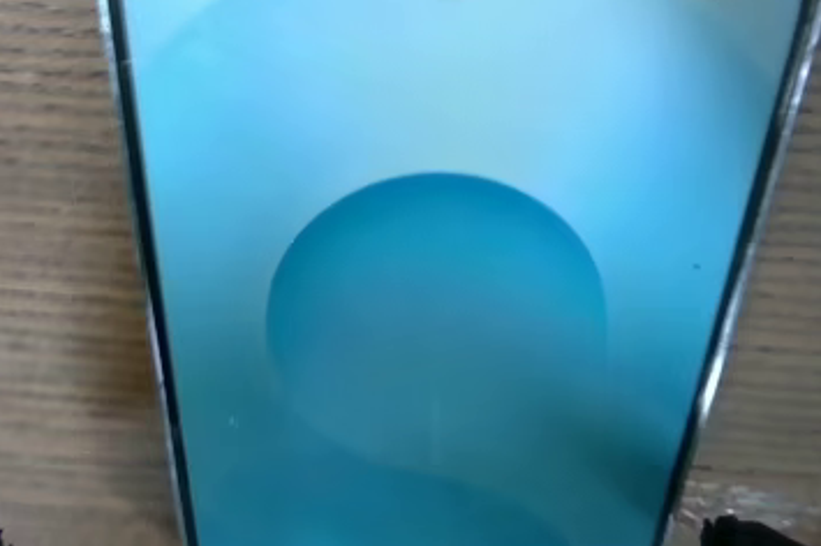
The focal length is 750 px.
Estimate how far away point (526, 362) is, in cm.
9.2
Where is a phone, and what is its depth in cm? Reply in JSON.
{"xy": [456, 100], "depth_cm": 7.8}
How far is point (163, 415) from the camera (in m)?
0.11
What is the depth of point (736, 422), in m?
0.11
